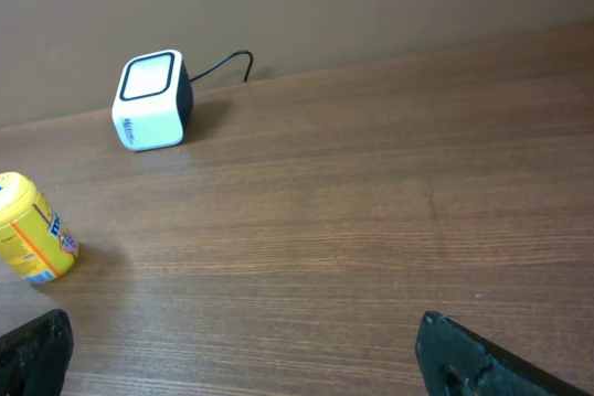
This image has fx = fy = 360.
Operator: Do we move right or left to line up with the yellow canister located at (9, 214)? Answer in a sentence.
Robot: That's left.
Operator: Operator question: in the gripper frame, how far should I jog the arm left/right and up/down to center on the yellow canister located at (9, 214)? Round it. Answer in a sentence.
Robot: Move 18 cm to the left and 6 cm down.
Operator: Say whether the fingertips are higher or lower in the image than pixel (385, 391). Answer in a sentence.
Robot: The fingertips are higher in the image.
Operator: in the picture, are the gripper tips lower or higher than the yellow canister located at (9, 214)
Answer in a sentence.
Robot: The gripper tips are lower in the picture.
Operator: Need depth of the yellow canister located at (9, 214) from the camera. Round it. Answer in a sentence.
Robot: The depth is 28 cm.
